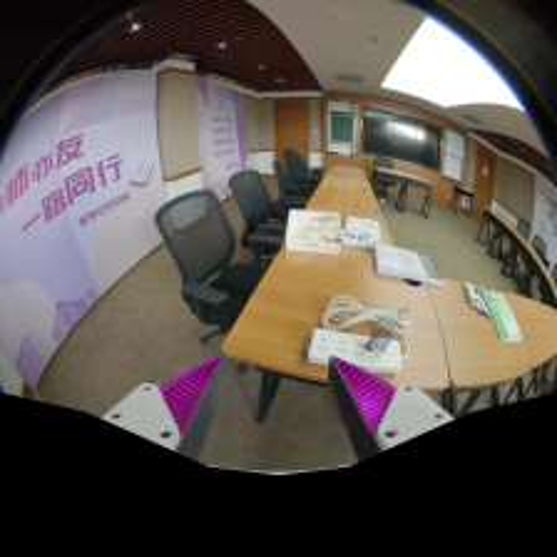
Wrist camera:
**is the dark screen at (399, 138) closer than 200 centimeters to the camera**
No.

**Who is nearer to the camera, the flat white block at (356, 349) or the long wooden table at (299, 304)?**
Pretty sure it's the flat white block.

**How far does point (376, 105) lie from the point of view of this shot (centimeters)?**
The camera is 362.7 centimeters from point (376, 105).

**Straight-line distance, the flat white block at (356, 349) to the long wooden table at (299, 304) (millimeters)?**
Looks like 220 millimeters.

